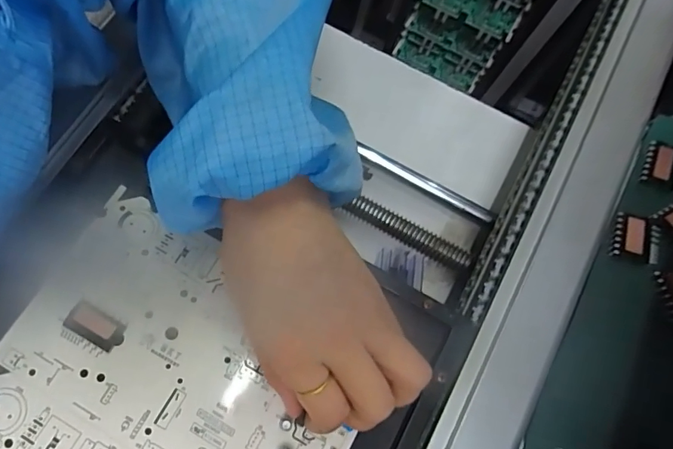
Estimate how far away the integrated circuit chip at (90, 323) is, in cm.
27.1
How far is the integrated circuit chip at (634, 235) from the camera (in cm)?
29.4
